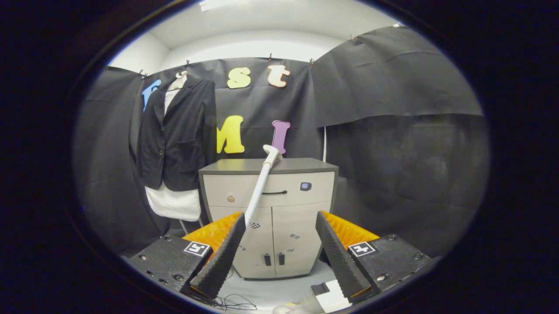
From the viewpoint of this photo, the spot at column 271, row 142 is 110 cm away.
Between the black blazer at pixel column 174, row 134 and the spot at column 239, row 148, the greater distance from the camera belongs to the spot at column 239, row 148.
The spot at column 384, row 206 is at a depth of 58 cm.
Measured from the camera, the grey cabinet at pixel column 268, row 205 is 50 cm away.
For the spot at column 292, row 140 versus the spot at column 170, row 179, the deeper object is the spot at column 292, row 140.
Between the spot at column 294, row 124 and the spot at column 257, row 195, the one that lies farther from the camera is the spot at column 294, row 124.
